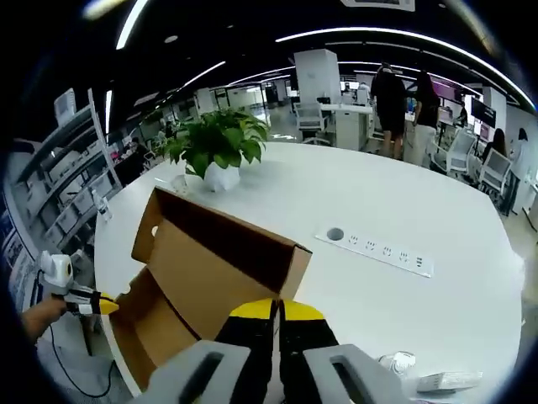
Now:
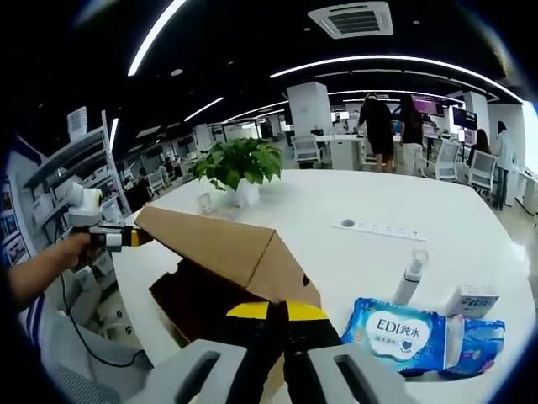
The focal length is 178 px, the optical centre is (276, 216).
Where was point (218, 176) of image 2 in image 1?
[187, 158]
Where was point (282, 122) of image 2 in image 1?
[288, 87]
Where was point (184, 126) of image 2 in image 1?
[184, 91]
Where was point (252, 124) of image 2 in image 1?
[257, 87]
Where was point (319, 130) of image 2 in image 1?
[326, 99]
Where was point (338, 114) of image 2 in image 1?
[348, 83]
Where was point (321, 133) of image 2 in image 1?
[328, 101]
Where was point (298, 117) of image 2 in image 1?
[304, 83]
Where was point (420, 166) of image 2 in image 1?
[431, 151]
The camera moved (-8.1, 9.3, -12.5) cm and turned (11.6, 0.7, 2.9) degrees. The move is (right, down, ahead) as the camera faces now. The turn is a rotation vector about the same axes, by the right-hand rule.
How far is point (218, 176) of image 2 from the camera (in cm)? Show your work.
In image 1: (187, 158)
Lens distortion: too large to triangulate
Estimated depth ≈ 66.3 cm
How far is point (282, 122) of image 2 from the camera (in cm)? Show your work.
In image 1: (288, 87)
Lens distortion: too large to triangulate
Estimated depth ≈ 557.6 cm
